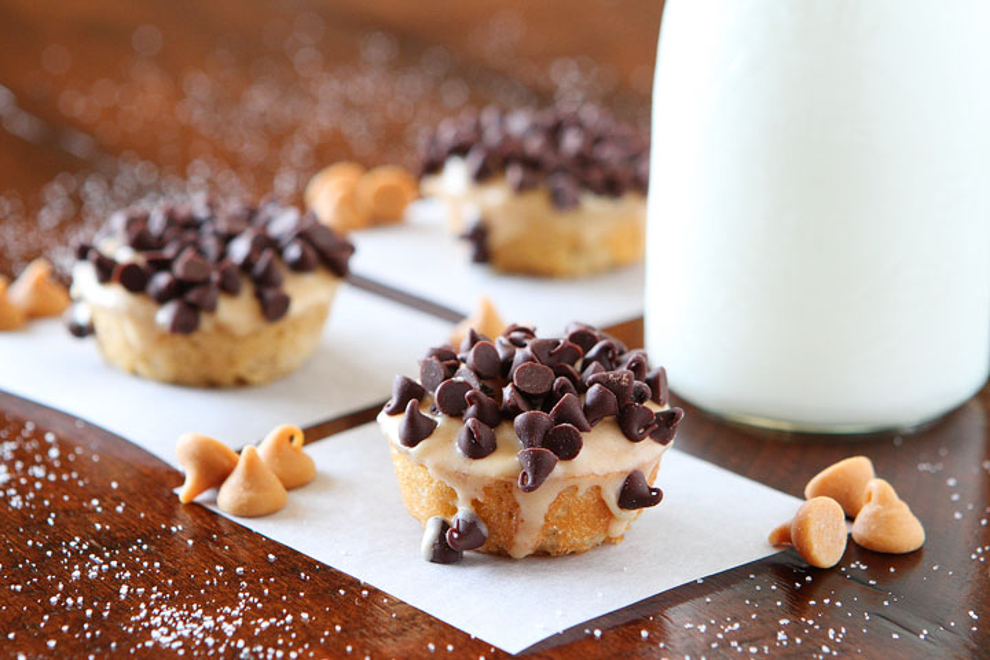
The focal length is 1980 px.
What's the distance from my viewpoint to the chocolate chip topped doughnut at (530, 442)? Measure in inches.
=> About 11.7 inches
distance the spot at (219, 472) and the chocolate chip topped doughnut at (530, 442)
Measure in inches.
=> About 2.4 inches
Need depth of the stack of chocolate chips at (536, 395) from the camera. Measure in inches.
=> About 11.9 inches
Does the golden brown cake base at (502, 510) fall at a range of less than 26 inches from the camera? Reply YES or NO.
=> YES
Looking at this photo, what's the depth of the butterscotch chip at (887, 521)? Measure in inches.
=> About 12.3 inches
